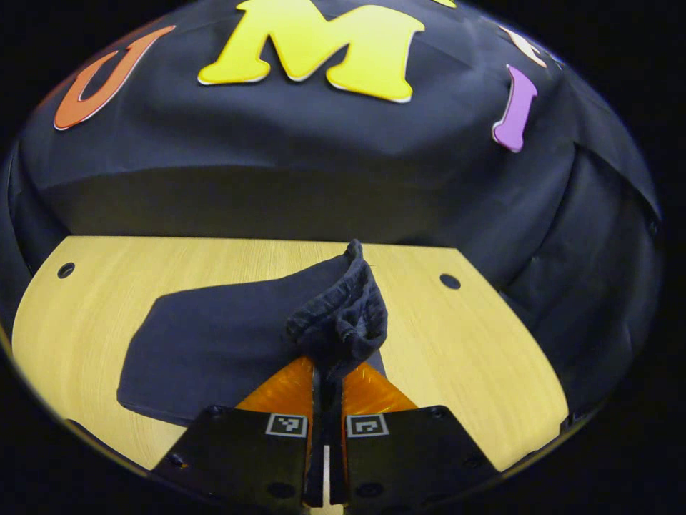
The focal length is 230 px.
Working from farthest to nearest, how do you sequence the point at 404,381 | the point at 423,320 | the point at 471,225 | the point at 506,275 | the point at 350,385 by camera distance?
1. the point at 506,275
2. the point at 471,225
3. the point at 423,320
4. the point at 404,381
5. the point at 350,385

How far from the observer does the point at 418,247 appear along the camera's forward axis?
584mm

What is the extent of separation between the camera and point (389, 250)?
1.768ft

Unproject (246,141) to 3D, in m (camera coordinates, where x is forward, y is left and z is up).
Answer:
(0.300, 0.151, 0.211)

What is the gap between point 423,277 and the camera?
49.2 centimetres

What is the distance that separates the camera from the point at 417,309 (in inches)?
15.98

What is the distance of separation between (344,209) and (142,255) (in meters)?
0.475

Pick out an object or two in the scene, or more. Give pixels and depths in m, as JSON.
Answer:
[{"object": "table", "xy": [478, 372], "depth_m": 0.297}]

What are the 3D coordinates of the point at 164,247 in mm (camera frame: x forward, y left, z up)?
(403, 402, 29)

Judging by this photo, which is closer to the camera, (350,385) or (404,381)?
(350,385)

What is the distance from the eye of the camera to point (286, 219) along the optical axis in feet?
1.417

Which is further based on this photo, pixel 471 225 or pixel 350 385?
pixel 471 225

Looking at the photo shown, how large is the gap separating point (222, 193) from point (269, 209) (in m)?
0.096

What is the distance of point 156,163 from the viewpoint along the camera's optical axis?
10.55 inches

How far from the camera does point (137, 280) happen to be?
1.061ft

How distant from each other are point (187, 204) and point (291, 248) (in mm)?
239

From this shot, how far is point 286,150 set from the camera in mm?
328
